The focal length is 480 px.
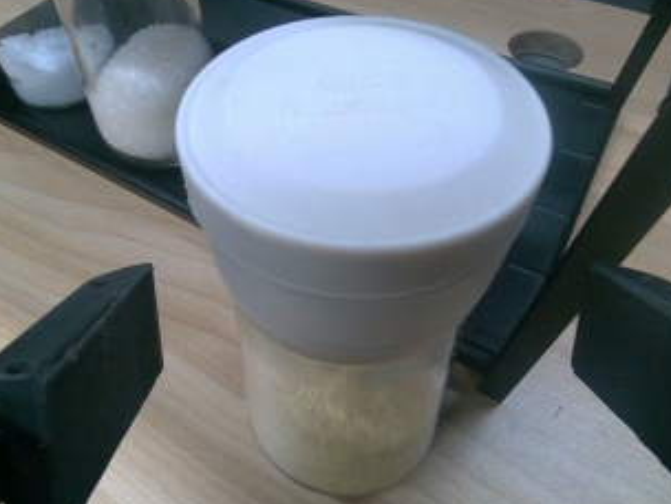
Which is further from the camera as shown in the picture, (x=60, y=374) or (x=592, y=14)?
(x=592, y=14)

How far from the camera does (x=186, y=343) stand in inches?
7.73

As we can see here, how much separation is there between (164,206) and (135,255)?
0.030 meters

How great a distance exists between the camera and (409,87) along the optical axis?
0.241 feet

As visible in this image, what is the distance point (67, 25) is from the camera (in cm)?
19.1

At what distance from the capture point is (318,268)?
61 millimetres

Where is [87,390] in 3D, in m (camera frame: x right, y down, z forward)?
(-0.035, 0.019, 0.066)

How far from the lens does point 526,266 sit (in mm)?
214

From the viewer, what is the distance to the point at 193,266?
220mm

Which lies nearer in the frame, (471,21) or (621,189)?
(621,189)

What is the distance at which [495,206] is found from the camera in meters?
0.061

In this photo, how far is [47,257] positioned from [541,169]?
0.227 metres

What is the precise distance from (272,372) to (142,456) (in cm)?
9.3

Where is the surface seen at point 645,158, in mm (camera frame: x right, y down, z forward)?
(56, -17, 89)

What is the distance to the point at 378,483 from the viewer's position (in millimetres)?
152

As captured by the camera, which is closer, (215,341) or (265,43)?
(265,43)

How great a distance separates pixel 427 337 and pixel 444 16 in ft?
1.142

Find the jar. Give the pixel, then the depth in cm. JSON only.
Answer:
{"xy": [360, 261], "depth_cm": 5.9}
